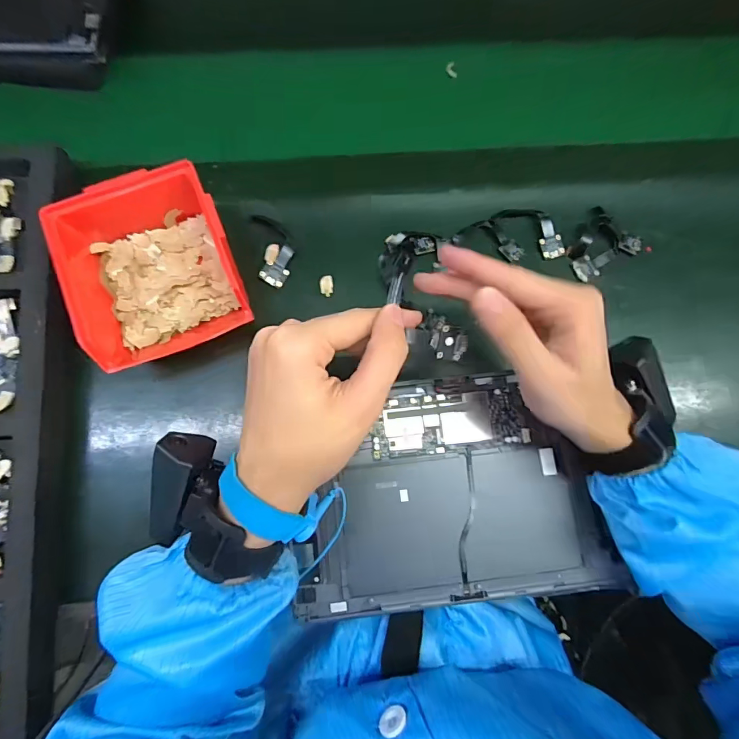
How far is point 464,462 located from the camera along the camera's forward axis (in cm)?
33.0

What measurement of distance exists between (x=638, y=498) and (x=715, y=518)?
41 mm

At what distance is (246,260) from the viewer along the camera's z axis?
0.38 meters

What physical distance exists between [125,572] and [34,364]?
0.593ft

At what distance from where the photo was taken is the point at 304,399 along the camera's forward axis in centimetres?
21.5

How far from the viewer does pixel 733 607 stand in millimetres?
264

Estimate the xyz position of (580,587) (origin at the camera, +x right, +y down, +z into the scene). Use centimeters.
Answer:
(15.6, 16.2, 31.2)

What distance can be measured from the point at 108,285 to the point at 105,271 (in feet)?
0.04

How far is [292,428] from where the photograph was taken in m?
0.22

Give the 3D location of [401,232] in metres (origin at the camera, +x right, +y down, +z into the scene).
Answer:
(0.030, -0.128, 0.393)

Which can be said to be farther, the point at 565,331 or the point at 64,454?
the point at 64,454

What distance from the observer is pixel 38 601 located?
0.30m

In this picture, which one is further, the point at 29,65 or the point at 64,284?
the point at 29,65

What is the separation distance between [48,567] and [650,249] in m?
0.57

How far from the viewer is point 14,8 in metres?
0.41

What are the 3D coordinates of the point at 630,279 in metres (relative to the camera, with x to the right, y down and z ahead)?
(0.239, -0.082, 0.384)

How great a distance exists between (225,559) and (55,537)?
182 millimetres

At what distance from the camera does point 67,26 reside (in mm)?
401

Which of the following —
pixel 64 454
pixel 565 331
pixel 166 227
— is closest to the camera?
pixel 565 331

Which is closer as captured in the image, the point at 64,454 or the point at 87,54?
the point at 64,454

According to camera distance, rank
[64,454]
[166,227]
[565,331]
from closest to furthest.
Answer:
[565,331] → [64,454] → [166,227]

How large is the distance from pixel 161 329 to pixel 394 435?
0.703 ft

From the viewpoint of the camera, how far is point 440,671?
0.32 meters
